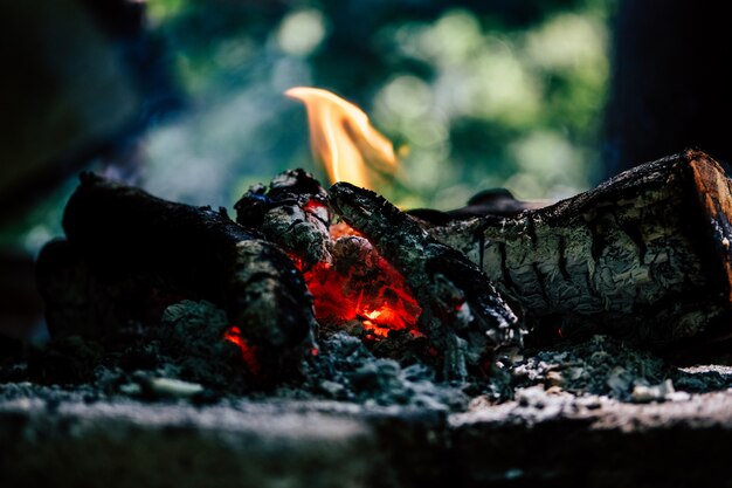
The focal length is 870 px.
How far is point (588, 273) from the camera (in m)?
0.652
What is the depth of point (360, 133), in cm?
82.4
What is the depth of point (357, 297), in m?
0.686
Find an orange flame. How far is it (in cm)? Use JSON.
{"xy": [344, 137], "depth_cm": 82.9}
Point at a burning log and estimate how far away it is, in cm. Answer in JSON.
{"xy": [180, 265], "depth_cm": 66.0}
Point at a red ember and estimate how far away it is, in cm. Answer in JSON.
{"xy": [363, 291], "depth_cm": 68.4}
